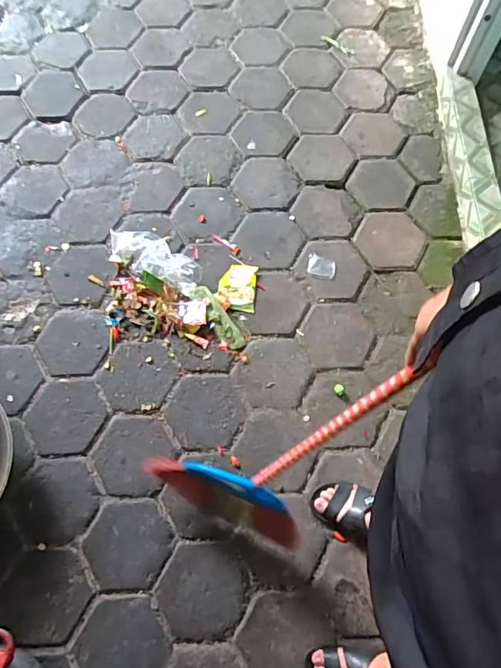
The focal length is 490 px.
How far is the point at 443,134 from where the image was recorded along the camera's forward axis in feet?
5.150

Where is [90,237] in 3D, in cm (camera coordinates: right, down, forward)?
(-46.1, -27.9, 140.1)

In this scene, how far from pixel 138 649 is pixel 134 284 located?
2.851ft

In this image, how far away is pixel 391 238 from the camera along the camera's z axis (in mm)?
1430

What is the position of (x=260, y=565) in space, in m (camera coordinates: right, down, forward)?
(0.023, 0.520, 1.094)

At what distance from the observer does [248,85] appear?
5.276ft

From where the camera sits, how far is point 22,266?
1363 millimetres

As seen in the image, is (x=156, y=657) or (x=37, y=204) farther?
(x=37, y=204)

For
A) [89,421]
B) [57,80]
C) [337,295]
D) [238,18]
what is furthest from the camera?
[238,18]

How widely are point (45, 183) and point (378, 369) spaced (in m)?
1.111

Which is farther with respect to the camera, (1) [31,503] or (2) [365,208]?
(2) [365,208]

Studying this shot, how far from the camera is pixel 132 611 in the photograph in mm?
1063

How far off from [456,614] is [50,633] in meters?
1.113

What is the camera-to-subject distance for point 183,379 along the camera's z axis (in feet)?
4.125

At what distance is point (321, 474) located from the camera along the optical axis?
117.9cm

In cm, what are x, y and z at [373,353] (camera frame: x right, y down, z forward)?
(32.7, 5.2, 129.3)

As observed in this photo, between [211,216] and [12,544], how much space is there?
0.988 m

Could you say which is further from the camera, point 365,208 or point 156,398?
point 365,208

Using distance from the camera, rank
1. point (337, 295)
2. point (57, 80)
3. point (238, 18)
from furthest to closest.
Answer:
point (238, 18), point (57, 80), point (337, 295)

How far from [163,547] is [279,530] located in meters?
0.279

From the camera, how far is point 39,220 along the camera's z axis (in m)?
1.423

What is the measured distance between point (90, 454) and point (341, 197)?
1.023 m

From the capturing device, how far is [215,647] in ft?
3.411
